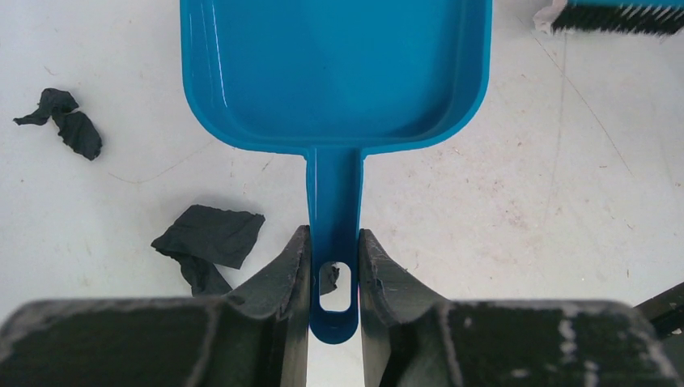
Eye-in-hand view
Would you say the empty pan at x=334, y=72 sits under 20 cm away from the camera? Yes.
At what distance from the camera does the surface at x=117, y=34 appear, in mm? It's roughly 376 mm from the lens.
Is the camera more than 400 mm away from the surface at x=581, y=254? No.
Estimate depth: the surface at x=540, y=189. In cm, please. Maybe 31.4 cm.
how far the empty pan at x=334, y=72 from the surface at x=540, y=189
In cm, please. The distance is about 25.3 cm.
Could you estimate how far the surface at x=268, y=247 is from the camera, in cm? The depth is 32.3 cm.
